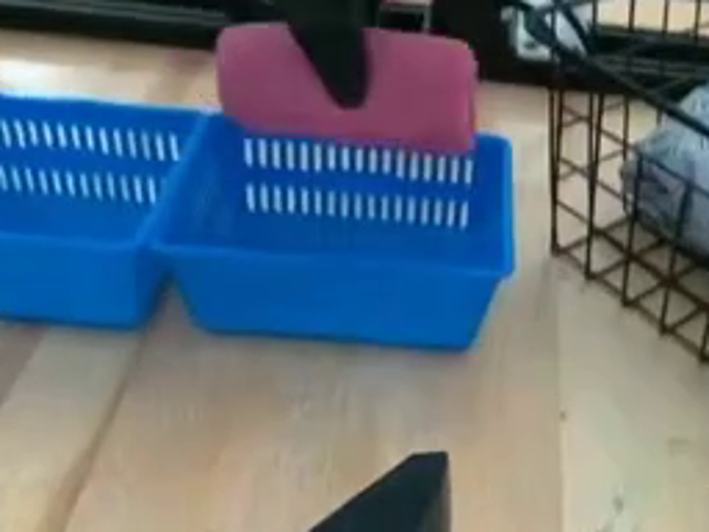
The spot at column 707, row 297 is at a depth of 17 inches.
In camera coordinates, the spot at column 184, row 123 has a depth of 18 inches.
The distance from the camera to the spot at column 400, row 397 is 15 inches.
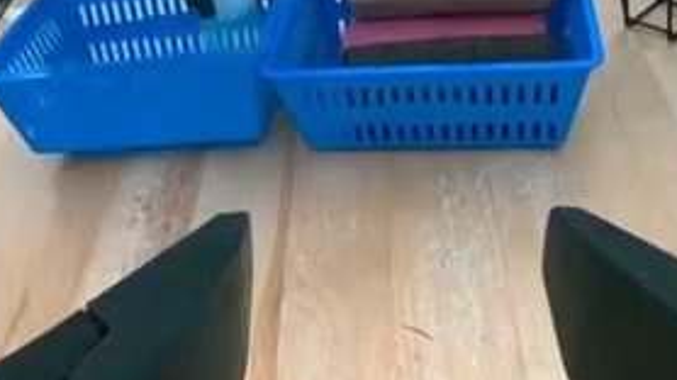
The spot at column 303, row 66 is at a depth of 16 inches.
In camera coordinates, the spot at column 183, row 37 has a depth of 18 inches.
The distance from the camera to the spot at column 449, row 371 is 12 inches.
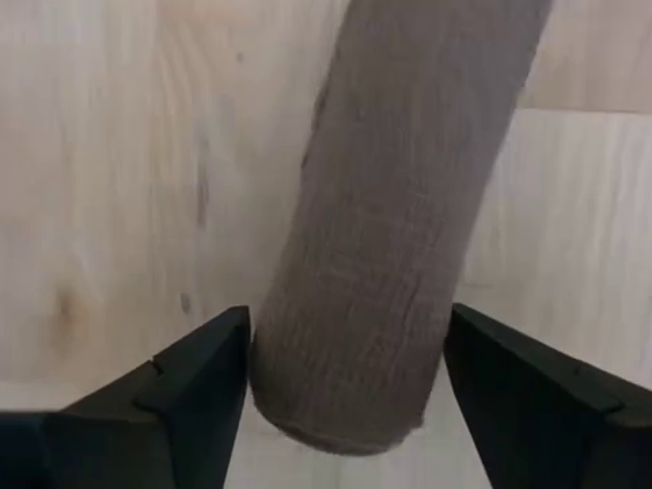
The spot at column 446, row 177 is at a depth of 4 inches.
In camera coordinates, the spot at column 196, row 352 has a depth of 3 inches.
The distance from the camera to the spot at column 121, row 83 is 4 inches.
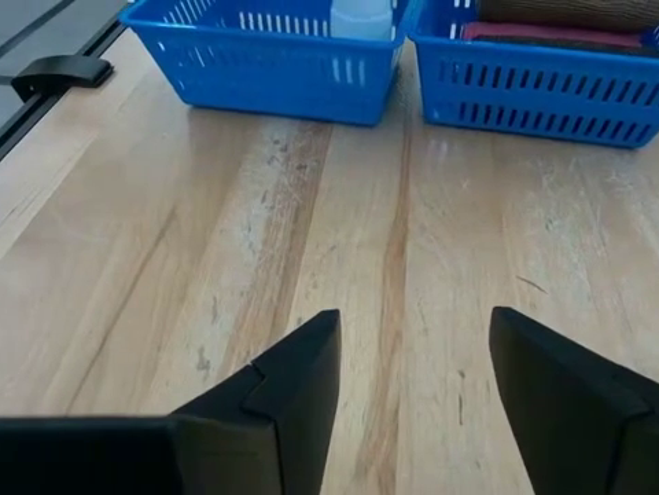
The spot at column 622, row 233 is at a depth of 8 inches.
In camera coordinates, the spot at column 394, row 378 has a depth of 6 inches.
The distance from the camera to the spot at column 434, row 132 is 10 inches.
